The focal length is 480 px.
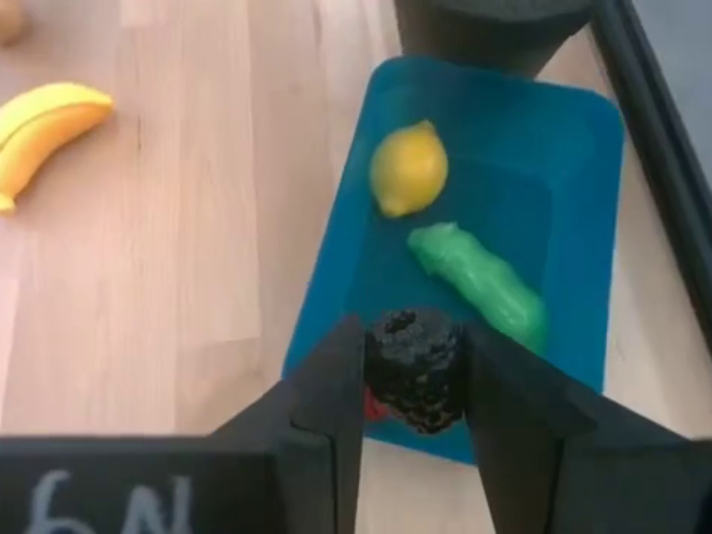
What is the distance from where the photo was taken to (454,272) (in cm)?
25.9

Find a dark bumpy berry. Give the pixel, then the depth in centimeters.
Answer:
(419,365), 9.4 centimeters

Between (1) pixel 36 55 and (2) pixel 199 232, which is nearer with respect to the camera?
(2) pixel 199 232

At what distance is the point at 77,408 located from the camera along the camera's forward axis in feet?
0.851

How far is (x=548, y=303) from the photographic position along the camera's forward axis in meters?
0.263

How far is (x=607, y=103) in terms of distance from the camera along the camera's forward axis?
241 millimetres

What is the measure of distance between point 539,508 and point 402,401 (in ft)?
0.119

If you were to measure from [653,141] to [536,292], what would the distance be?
124 mm

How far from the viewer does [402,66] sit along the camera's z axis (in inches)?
9.82

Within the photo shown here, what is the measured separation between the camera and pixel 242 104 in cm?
32.4

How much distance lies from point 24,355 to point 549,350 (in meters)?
0.285

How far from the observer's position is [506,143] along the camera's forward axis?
0.942 feet

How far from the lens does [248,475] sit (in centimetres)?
3.5

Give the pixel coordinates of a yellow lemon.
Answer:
(411, 168)

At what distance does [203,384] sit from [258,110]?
180 millimetres

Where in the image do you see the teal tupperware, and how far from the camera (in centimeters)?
[558, 177], 29.0 centimeters

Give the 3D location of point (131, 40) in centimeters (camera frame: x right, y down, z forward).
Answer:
(-16.1, -16.2, 34.1)

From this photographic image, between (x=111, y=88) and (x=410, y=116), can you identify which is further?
(x=111, y=88)

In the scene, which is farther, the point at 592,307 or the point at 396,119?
the point at 396,119

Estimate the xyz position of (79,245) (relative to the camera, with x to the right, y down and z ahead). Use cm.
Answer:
(-16.8, -1.3, 29.1)
